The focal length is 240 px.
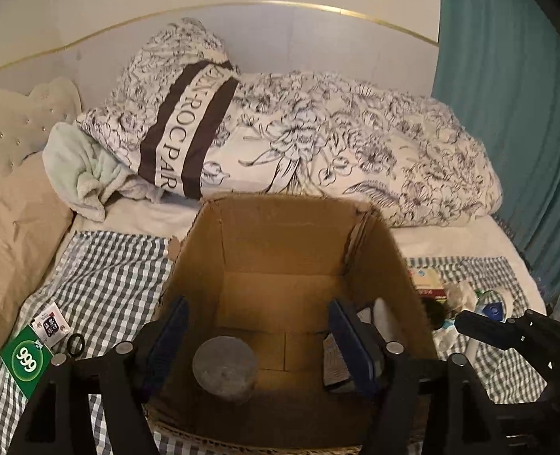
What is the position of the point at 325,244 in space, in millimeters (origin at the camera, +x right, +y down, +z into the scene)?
(66, 25, 349)

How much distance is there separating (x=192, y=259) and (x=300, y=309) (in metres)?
0.180

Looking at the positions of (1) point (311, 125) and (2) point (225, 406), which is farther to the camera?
(1) point (311, 125)

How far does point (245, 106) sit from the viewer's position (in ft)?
1.403

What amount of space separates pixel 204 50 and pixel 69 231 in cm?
59.9

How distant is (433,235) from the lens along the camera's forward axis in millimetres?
515

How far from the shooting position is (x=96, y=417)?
0.170 meters

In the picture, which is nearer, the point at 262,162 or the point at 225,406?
the point at 225,406

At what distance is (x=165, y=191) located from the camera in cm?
54.9

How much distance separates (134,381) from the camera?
56 millimetres

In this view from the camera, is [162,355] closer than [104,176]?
Yes

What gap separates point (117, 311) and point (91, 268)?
0.404 ft

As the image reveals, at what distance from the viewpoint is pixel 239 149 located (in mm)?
410

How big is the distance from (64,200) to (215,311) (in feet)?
1.445

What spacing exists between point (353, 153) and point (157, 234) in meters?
0.424

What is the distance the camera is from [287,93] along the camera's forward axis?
530 mm

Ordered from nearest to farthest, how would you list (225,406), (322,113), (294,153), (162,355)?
(162,355)
(225,406)
(294,153)
(322,113)

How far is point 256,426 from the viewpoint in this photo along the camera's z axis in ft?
0.693

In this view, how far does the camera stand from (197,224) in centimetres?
26.0

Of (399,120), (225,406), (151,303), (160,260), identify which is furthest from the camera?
(399,120)

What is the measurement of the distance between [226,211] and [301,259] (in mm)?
135

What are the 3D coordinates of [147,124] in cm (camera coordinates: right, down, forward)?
(-24.8, -20.1, 38.9)

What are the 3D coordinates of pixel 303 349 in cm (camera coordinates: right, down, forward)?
(3.4, 16.2, 29.7)
